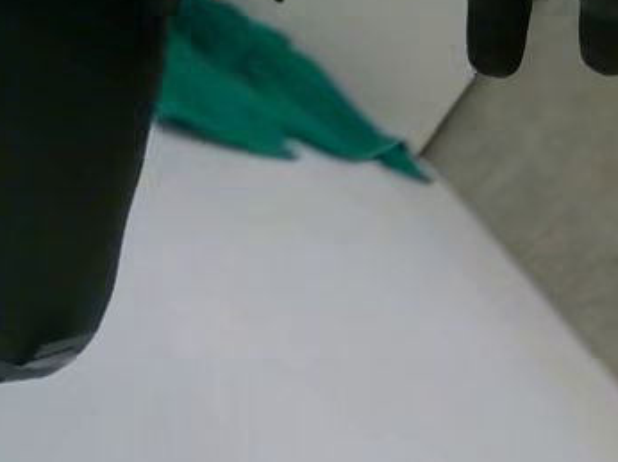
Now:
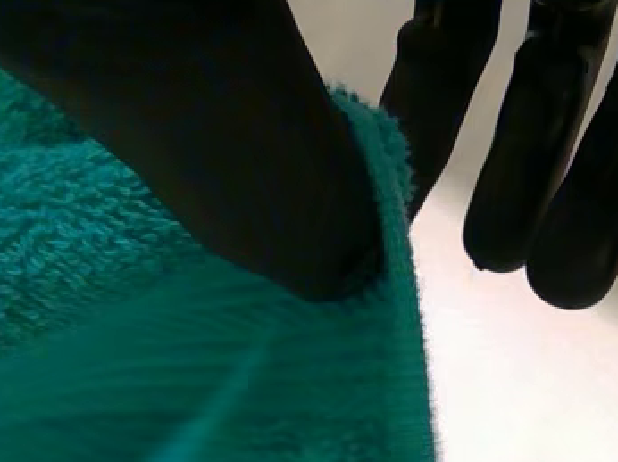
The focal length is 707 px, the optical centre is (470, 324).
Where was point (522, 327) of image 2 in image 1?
out of view
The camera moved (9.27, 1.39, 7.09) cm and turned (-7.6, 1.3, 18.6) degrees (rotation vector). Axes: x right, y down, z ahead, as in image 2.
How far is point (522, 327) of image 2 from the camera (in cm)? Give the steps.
In image 1: out of view, so can't triangulate
Estimated depth ≈ 49.6 cm
